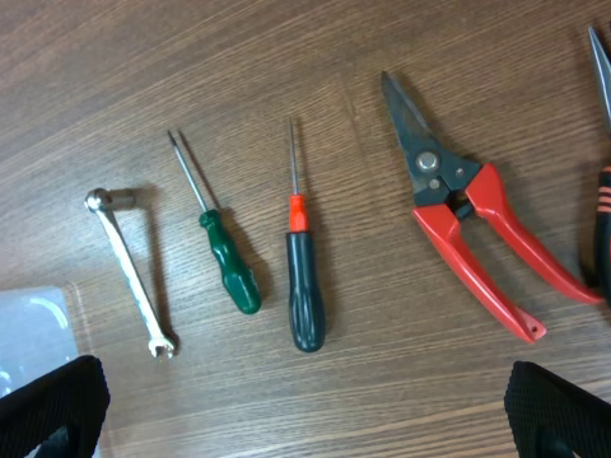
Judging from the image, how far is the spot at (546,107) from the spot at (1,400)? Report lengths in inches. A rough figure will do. about 10 inches
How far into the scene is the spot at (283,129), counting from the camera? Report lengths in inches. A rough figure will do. about 11 inches
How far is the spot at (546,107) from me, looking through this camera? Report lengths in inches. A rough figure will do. about 9 inches
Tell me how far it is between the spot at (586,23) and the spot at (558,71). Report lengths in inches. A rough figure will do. about 1 inch
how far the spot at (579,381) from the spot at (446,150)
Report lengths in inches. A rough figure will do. about 6 inches
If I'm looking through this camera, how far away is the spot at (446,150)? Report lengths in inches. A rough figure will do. about 9 inches
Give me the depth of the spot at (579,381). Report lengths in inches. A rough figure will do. about 9 inches
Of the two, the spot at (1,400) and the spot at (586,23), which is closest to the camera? the spot at (1,400)
